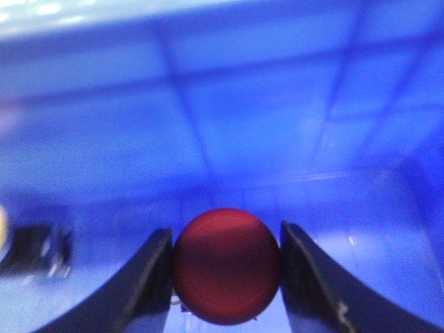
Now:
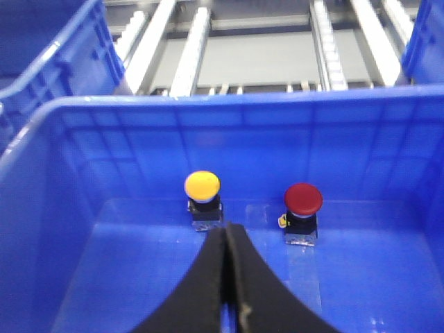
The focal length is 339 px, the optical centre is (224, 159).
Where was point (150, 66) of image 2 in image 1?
out of view
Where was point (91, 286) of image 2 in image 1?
out of view
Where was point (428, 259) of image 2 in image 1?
[436, 285]
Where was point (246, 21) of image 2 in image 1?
out of view
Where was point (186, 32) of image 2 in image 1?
out of view
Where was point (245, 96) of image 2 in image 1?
out of view
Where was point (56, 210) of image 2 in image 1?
out of view
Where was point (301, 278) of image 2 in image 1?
out of view
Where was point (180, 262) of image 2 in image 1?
out of view
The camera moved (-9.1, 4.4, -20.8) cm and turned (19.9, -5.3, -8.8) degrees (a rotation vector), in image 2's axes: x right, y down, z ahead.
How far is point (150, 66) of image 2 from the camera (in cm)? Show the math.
Same point in image 1: out of view, so can't triangulate
Depth ≈ 69.9 cm
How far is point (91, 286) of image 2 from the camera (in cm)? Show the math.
Same point in image 1: out of view, so can't triangulate
Depth ≈ 36.9 cm
